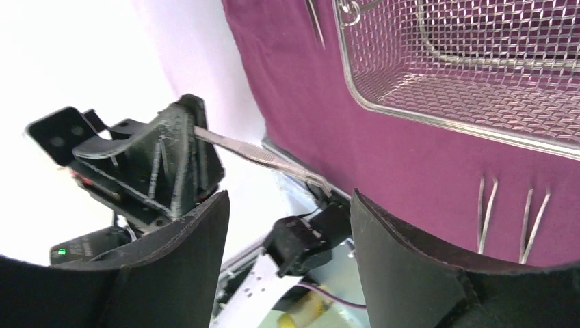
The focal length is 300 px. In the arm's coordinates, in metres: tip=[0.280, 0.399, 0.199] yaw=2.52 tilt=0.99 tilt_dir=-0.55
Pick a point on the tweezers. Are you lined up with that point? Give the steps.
Tweezers: at (244, 149)
Where the gripper would land if lowered straight down: (460, 99)
Error right in the picture ~ -0.041 m
Error up in the picture ~ -0.004 m
Picture right, in the arm's axes = (cos(yaw), sin(yaw)) = (cos(2.52), sin(2.52)) = (-0.813, 0.582)
Picture up, in the arm's axes = (-sin(yaw), cos(yaw)) = (-0.582, -0.813)
Move = error right * picture right + error up * picture up = -0.041 * (-0.813, 0.582) + (-0.004) * (-0.582, -0.813) = (0.036, -0.021) m
Target = tip + move = (0.280, 0.399) + (0.036, -0.021) = (0.316, 0.378) m
Distance to move = sqrt(0.036**2 + (-0.021)**2) = 0.042 m
Lined up (within 0.02 m)? 0.042 >= 0.02, so no
